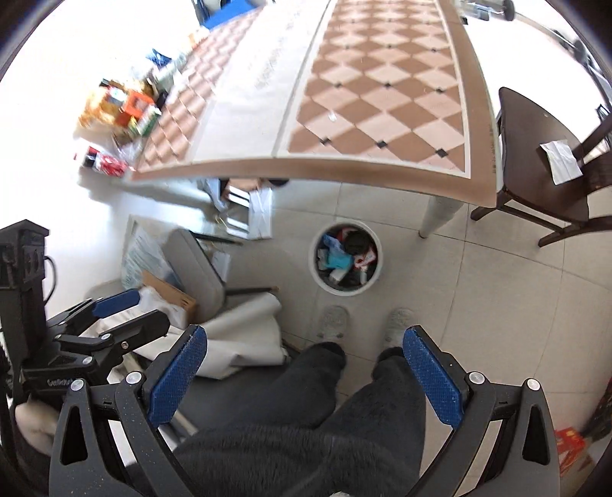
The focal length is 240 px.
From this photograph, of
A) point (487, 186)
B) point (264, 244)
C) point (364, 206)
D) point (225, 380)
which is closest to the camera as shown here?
point (487, 186)

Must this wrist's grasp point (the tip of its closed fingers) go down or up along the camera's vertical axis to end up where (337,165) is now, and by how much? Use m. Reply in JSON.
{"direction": "up", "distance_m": 0.168}

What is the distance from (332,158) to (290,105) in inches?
5.68

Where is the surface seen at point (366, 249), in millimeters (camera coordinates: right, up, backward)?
(207, 31, -770)

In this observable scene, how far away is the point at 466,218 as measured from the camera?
0.821 metres

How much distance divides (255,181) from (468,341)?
130.0cm

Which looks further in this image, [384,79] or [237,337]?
[237,337]

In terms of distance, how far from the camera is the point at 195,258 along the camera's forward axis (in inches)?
31.83

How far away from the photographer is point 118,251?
2.646ft

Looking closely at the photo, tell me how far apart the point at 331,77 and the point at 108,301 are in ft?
1.517

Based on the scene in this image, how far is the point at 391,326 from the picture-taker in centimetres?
85.7

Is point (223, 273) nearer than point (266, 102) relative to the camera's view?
No

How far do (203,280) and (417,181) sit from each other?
29.16 inches

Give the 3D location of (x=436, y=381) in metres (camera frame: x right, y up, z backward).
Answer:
(0.054, -0.050, -0.076)

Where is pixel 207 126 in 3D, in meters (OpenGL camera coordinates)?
(-0.216, 0.294, -0.434)

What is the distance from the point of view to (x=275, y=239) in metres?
1.176

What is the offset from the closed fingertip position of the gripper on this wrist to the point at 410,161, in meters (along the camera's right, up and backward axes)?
(0.141, 0.166, -0.142)

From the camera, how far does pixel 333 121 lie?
31.7cm

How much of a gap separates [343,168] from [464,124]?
19.9 centimetres

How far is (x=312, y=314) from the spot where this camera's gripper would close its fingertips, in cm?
96.7

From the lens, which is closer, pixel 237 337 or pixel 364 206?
pixel 237 337

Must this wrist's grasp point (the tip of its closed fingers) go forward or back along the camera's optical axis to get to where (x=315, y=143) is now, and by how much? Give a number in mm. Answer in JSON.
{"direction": "forward", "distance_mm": 198}

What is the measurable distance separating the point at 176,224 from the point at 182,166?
70.3 cm

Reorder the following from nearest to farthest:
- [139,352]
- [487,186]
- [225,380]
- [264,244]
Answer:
[487,186], [139,352], [225,380], [264,244]

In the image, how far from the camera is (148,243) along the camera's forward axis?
72.9 cm

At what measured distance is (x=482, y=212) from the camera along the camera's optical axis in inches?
27.88

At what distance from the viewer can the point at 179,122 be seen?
0.488 meters
